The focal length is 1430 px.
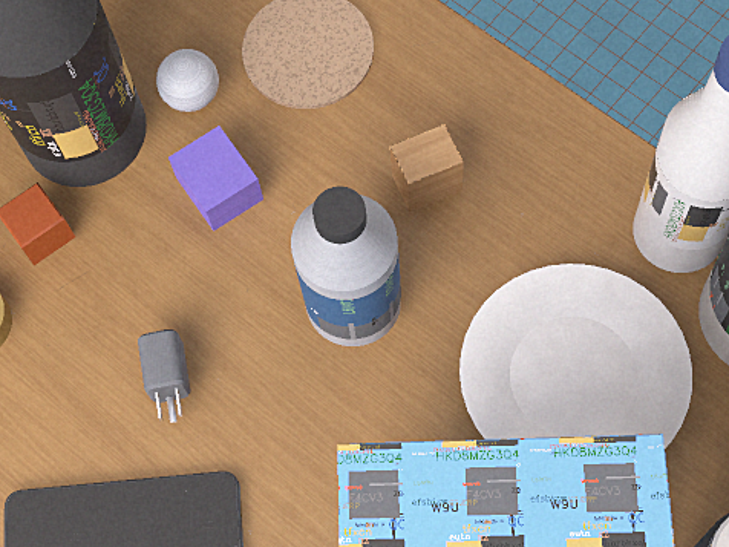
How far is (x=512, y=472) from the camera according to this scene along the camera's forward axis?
0.69 meters

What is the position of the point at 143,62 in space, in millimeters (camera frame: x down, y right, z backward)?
(-150, -157, -1016)

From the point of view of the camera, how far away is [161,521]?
88.8 cm

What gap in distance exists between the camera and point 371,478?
690mm

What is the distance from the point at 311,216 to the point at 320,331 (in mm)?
119

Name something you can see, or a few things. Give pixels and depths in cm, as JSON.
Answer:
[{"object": "plate", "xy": [575, 359], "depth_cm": 91.8}, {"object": "ball", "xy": [187, 80], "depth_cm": 96.3}, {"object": "charger", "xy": [164, 370], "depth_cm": 89.5}]

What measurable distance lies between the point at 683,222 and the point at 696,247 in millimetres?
37

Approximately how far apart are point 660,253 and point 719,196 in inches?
3.97

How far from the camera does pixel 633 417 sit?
900 mm

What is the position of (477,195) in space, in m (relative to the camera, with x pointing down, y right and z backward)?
(-0.053, 0.076, -0.966)

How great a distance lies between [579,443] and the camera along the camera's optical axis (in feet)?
2.27

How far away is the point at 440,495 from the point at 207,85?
0.40m

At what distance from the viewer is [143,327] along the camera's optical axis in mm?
944

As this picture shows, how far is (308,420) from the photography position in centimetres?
91.5

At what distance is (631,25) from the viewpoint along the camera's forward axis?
6.296ft
